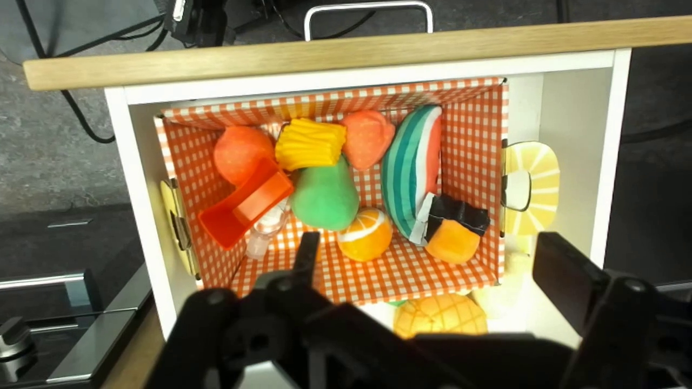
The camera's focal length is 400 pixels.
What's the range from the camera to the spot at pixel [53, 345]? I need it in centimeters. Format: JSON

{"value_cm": 49.0}

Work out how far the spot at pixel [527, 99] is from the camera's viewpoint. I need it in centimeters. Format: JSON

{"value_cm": 40.8}

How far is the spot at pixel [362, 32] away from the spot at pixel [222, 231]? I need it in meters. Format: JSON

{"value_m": 0.859}

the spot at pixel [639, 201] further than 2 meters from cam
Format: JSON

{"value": false}

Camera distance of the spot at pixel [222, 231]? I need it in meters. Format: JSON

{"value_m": 0.302}

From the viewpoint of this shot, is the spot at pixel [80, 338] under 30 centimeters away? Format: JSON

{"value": false}

